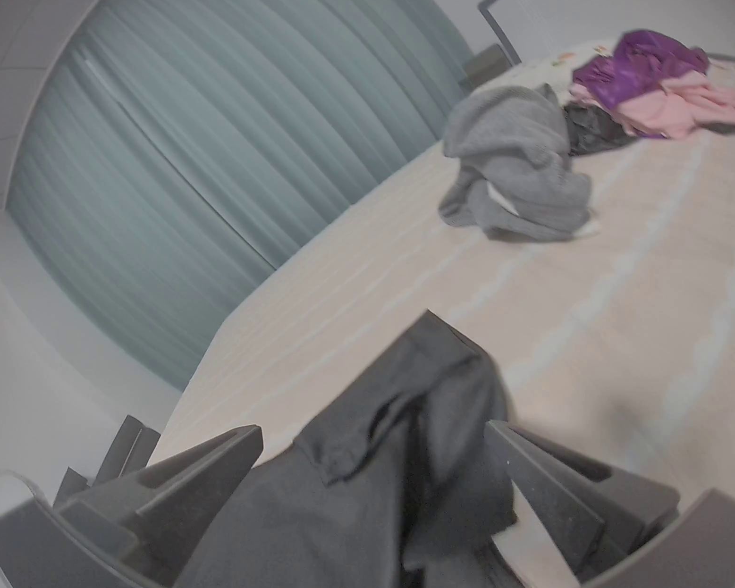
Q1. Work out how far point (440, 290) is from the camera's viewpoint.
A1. 22.8 centimetres

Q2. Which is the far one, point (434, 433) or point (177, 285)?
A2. point (177, 285)

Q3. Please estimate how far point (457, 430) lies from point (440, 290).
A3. 13.9 centimetres

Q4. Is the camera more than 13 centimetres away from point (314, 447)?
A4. yes

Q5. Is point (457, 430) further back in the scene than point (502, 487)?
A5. yes

